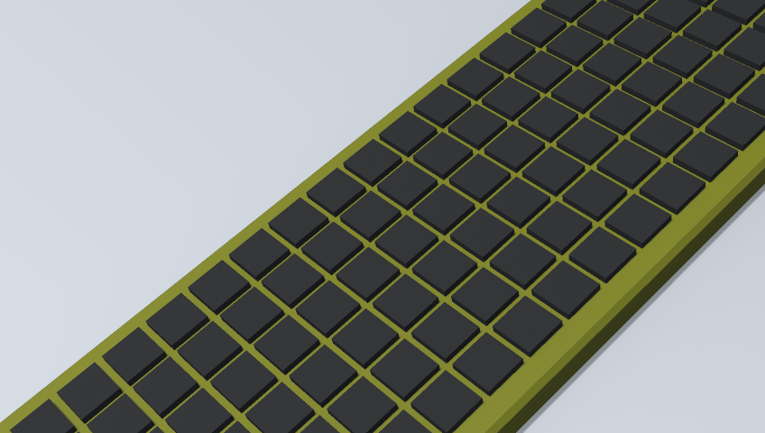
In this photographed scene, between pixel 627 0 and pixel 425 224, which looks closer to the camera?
pixel 425 224

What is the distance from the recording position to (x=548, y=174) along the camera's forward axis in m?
0.401

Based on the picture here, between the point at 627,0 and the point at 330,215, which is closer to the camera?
the point at 330,215

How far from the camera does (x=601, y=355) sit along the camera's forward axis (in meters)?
0.368

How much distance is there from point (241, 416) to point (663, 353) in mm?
140

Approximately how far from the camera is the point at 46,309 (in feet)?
1.386

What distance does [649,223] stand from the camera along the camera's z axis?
1.243 ft

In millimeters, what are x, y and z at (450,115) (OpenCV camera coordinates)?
(26, -39, 429)

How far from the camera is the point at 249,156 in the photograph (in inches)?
18.04

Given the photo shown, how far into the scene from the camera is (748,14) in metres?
0.438

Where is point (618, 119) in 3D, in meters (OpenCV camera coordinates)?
(0.088, -0.036, 0.413)

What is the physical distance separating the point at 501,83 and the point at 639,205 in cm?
8.2

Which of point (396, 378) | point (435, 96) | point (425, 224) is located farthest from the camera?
point (435, 96)

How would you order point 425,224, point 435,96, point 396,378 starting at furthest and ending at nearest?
point 435,96 > point 425,224 > point 396,378

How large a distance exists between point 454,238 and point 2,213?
19.7cm

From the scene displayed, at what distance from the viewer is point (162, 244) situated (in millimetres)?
434

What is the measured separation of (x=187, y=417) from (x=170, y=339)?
33mm

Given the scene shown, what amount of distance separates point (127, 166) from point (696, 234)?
233mm

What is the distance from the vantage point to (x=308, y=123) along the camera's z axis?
465 millimetres

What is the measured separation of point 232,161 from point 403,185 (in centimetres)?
8.6

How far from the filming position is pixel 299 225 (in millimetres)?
406

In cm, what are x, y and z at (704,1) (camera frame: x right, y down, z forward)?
(13.0, -8.7, 44.7)
